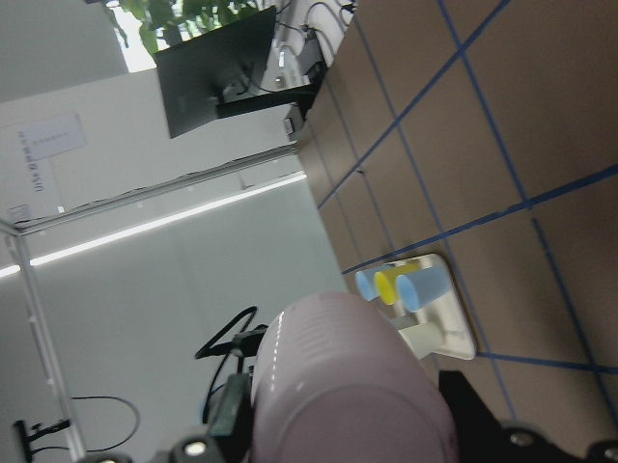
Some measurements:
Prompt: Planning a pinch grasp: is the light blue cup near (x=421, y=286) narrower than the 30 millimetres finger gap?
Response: no

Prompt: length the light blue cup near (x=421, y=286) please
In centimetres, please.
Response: roughly 10.5 centimetres

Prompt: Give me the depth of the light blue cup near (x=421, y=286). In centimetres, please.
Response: roughly 85.2 centimetres

